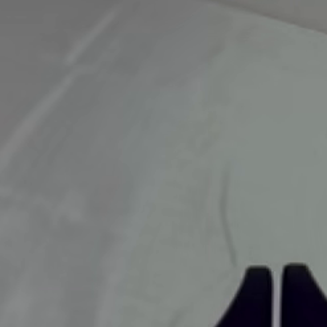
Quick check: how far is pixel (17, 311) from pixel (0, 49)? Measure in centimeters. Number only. 30.9
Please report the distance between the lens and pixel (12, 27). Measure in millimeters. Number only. 555
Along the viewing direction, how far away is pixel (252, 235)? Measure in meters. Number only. 0.369
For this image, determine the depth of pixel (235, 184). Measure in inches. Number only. 15.9
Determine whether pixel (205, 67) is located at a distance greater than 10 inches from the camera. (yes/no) Yes
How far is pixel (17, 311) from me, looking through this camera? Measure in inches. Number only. 12.1
